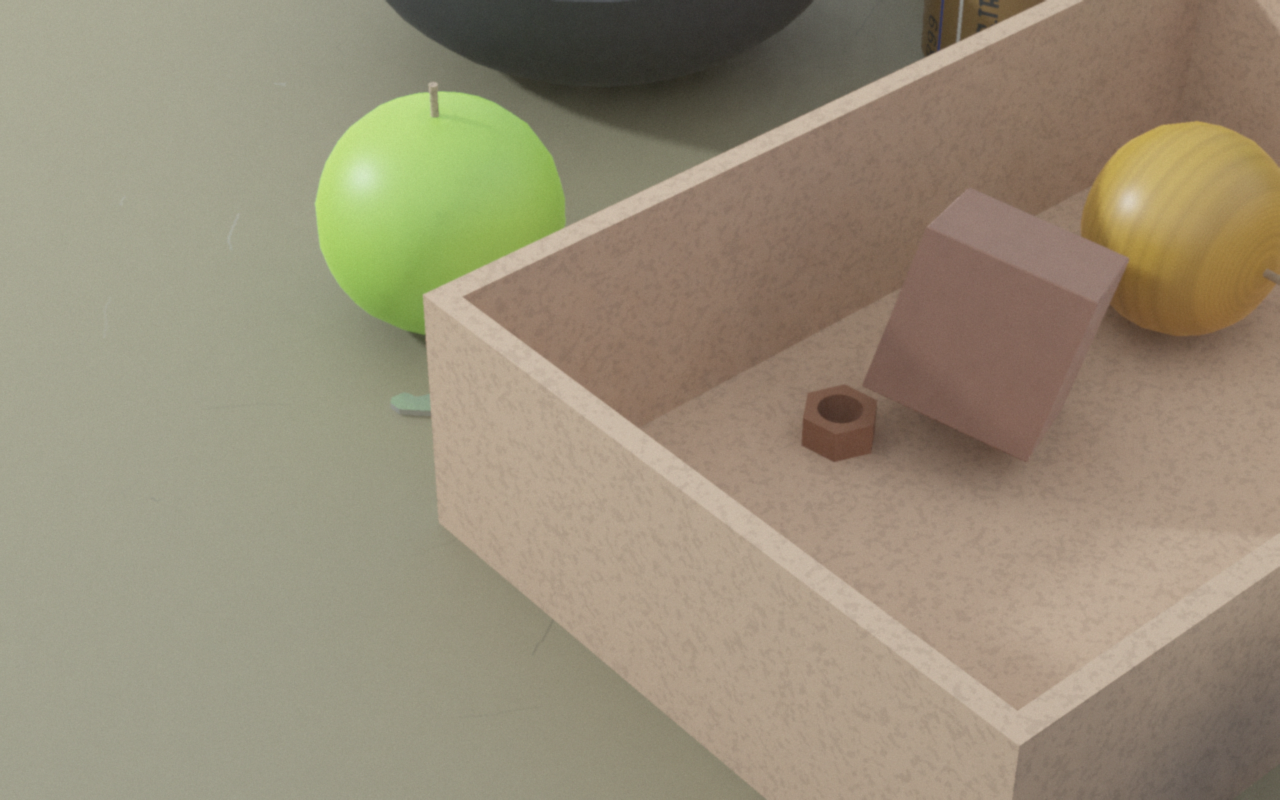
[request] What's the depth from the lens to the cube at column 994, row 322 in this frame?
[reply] about 0.637 m
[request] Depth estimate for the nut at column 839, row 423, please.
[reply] about 0.667 m
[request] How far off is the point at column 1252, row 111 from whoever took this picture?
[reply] about 0.767 m
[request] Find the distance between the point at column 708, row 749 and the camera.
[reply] about 0.590 m
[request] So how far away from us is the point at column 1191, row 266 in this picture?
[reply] about 0.676 m
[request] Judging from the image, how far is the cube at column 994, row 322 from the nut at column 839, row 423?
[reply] about 0.055 m
